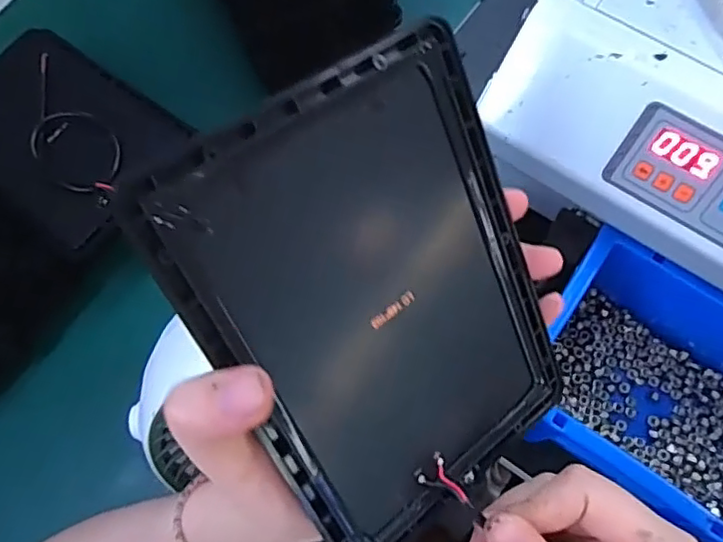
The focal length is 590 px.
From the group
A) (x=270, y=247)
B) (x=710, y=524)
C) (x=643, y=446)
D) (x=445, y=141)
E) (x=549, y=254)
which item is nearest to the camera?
(x=270, y=247)

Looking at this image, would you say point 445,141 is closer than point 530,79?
Yes

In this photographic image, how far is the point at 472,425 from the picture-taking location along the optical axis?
230 mm

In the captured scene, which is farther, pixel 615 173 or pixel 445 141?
pixel 615 173

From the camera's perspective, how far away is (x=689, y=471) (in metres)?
0.36

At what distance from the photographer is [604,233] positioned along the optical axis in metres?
0.34

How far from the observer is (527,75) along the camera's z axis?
310 mm

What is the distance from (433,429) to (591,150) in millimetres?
173

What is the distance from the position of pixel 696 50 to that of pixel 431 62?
179mm

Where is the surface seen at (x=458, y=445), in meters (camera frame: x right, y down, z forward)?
(0.038, 0.068, 0.228)

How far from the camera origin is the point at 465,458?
22.9cm

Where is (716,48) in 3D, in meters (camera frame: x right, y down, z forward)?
(0.173, -0.108, 0.292)

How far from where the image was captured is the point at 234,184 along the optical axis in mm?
162

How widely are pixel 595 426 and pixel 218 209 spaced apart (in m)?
0.30

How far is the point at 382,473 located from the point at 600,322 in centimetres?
23.7

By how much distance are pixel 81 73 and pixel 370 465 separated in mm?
377

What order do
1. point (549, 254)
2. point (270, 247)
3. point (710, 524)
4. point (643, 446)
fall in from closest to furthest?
point (270, 247)
point (549, 254)
point (710, 524)
point (643, 446)

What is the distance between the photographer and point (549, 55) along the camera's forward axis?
0.30 m

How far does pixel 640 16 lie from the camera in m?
0.30

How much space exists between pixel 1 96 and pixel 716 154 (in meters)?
0.45

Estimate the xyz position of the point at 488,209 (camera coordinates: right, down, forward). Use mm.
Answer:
(46, -22, 214)

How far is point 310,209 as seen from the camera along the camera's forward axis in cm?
17.9

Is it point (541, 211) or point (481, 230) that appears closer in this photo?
point (481, 230)
